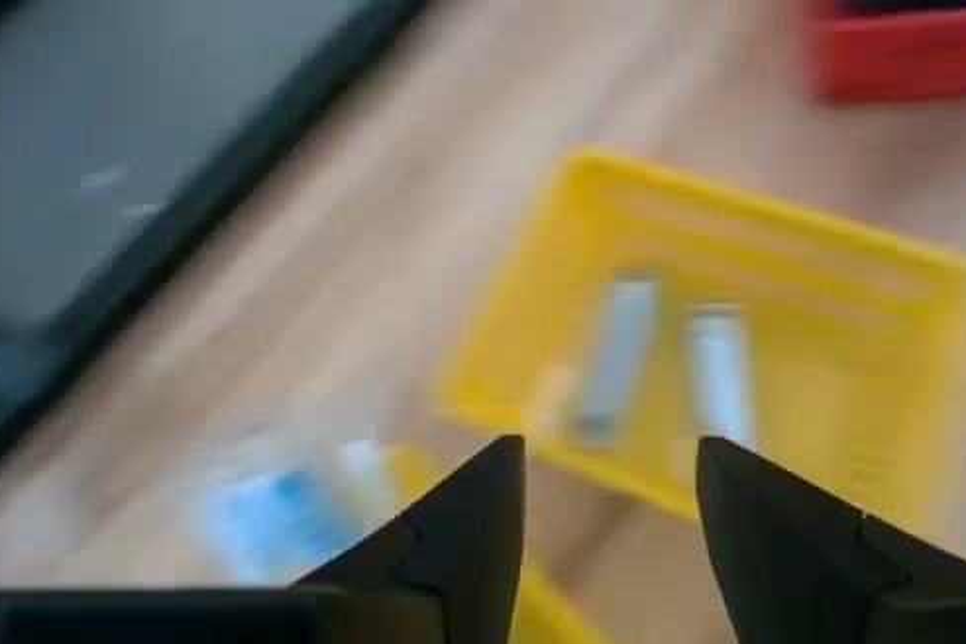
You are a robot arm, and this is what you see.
Q1. From the camera's view, is the small tube at (719, 356) to the right of my hand?
1) No 2) Yes
A1. 2)

Q2. Assume the gripper stays where it is. Does the small yellow bin at (858, 301) need to move right to align with it?
1) Yes 2) No
A2. 2)

